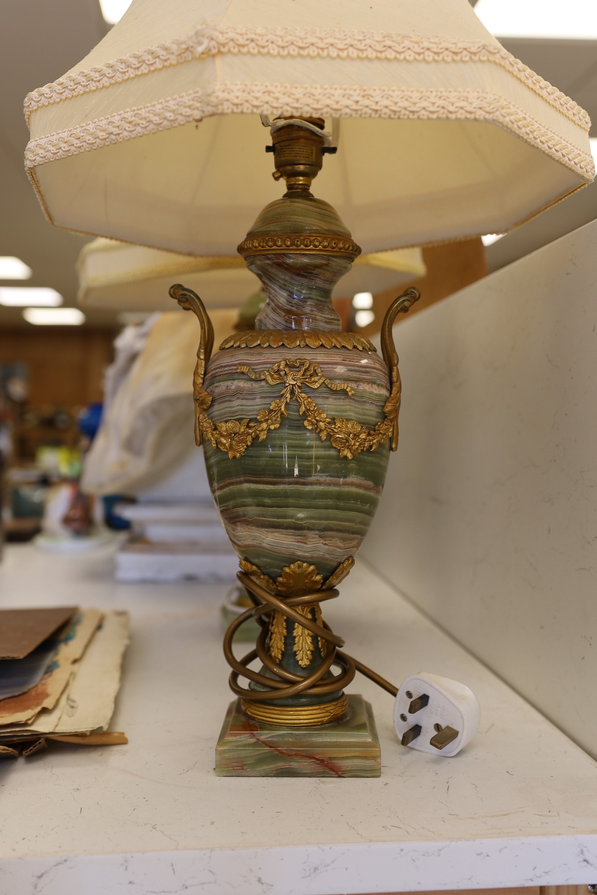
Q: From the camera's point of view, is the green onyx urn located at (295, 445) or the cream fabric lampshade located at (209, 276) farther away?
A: cream fabric lampshade
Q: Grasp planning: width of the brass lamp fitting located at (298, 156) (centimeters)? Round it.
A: 3
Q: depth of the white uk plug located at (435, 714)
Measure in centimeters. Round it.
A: 70
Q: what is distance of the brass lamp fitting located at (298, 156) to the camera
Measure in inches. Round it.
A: 28
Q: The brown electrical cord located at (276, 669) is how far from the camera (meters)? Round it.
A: 0.69
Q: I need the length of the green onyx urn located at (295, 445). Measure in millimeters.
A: 357
